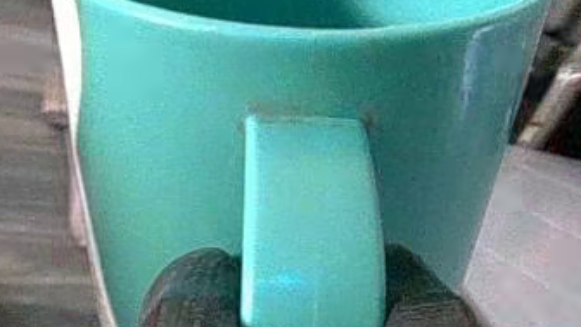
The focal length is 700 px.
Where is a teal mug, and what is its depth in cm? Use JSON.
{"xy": [296, 75], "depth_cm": 8.5}
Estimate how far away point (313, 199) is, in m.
0.08
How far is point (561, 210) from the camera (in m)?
0.53
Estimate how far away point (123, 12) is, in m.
0.09
